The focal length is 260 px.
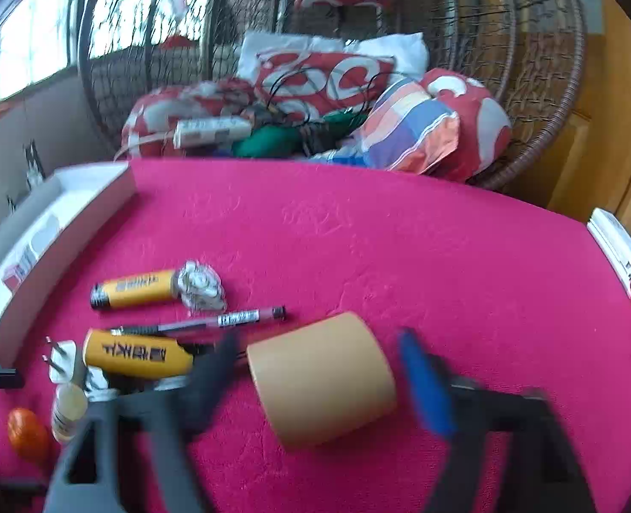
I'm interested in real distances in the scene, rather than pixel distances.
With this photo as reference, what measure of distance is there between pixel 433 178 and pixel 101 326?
359 millimetres

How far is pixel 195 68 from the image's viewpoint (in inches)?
22.09

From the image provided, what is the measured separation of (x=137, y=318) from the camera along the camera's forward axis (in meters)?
0.149

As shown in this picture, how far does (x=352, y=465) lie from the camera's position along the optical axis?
9.4 cm

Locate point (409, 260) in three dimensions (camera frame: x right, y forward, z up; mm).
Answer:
(71, 188, -3)

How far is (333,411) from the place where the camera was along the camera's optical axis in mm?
81

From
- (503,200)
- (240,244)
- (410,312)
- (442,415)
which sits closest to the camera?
(442,415)

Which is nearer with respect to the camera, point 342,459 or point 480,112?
point 342,459

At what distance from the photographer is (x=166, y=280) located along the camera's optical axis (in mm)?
158

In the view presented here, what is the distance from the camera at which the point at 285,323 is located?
15.2 centimetres

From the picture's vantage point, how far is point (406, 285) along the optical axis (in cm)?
17.2

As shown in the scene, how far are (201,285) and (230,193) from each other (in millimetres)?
132

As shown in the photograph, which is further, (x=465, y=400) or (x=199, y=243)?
(x=199, y=243)

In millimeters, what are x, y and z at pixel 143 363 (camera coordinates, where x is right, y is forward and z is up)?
(-88, 105, -54)

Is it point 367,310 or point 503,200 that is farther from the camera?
point 503,200

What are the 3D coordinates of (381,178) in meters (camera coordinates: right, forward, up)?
(0.073, 0.276, 0.087)

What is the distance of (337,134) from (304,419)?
503mm

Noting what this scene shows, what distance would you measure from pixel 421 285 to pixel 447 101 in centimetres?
24.5

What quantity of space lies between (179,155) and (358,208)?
1.077ft

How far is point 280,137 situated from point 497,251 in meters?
0.352

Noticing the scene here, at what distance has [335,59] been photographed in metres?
0.561

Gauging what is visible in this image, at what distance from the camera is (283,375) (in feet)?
0.281

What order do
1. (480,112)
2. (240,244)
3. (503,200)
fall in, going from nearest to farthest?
(240,244), (480,112), (503,200)
